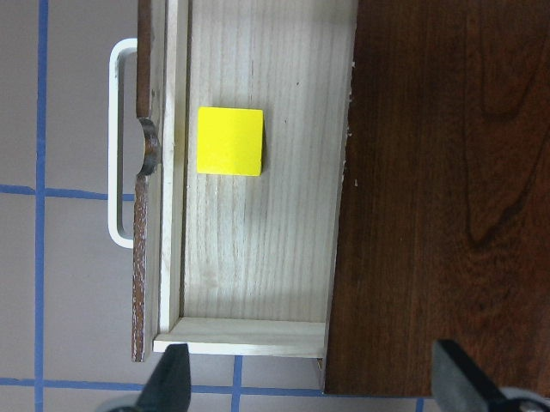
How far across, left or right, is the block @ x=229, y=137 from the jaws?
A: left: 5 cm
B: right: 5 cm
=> A: left: 5 cm
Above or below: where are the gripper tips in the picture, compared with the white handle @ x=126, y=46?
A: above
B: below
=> B: below
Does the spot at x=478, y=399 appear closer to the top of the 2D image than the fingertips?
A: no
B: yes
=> A: no
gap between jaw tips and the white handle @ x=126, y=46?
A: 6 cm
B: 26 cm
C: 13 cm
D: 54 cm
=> B: 26 cm
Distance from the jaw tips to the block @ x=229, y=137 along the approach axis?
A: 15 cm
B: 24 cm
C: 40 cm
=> A: 15 cm
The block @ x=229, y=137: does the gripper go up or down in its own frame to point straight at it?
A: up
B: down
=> A: up
